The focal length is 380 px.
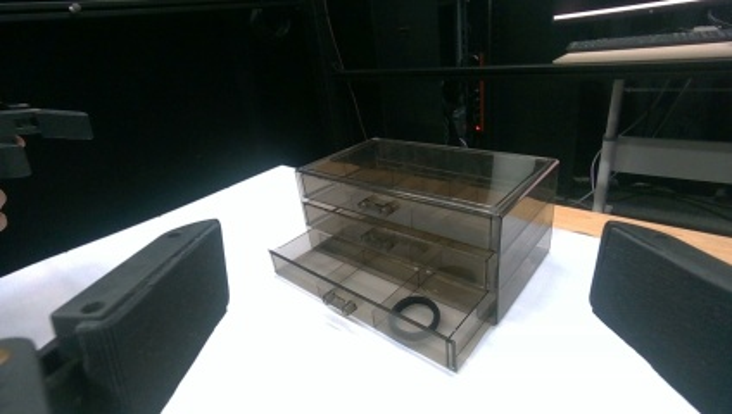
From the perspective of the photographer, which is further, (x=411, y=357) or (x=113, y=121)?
(x=113, y=121)

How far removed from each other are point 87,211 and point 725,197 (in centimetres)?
242.7

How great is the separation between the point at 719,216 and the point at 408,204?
1967mm

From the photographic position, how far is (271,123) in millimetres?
1351

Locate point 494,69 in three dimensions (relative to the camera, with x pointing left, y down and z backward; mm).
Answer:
(-381, -404, -1104)

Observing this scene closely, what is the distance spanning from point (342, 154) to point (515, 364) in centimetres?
27.9

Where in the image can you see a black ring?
(416, 316)

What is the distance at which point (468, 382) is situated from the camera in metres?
0.263

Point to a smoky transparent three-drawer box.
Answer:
(432, 207)

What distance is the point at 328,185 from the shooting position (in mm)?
377

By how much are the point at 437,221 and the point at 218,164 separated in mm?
1041

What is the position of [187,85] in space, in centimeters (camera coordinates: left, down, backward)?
(50.9, -34.7, -106.8)

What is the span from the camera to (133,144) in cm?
97.4

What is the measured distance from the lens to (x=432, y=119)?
5.844 ft

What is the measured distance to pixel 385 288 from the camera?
1.197 feet

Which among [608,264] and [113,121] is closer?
[608,264]

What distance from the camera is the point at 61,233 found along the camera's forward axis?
0.876 meters

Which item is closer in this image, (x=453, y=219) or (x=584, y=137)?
(x=453, y=219)

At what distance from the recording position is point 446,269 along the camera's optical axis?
313 mm
